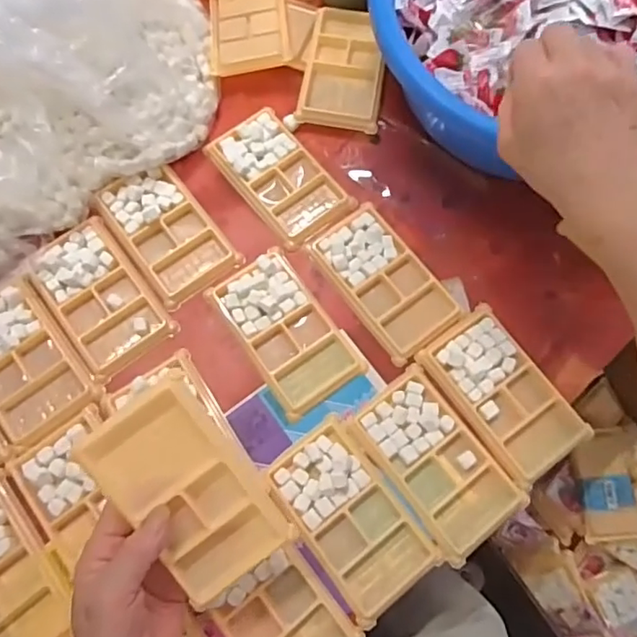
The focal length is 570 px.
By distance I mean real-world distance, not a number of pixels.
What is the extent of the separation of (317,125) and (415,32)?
12.3 cm

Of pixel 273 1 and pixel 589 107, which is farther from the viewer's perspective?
pixel 273 1

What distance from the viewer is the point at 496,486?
0.462m

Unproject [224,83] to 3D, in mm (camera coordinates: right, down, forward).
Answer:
(-94, -237, 566)

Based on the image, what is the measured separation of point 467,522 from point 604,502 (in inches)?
15.33

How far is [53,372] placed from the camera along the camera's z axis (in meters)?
0.481

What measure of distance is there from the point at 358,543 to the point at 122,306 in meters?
0.275

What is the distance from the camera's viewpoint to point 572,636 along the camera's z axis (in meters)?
0.737

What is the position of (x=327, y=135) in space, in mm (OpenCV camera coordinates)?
(9, -182, 563)

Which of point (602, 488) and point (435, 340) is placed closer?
point (435, 340)

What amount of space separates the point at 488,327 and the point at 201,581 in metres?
0.301

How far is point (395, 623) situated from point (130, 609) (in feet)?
0.972

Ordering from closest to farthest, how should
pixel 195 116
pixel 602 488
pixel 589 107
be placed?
pixel 589 107, pixel 195 116, pixel 602 488

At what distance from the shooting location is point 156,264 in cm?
51.0

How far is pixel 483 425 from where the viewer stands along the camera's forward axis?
47.2 centimetres

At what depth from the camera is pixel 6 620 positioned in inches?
16.85

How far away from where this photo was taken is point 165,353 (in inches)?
19.65

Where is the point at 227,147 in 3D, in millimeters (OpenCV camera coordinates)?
(-87, -165, 544)

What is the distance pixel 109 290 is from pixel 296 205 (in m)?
0.187

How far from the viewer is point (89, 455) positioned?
13.82 inches

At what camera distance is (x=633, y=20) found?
0.499 m

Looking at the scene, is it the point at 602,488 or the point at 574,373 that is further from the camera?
the point at 602,488

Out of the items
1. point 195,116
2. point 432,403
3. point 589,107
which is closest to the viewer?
point 589,107
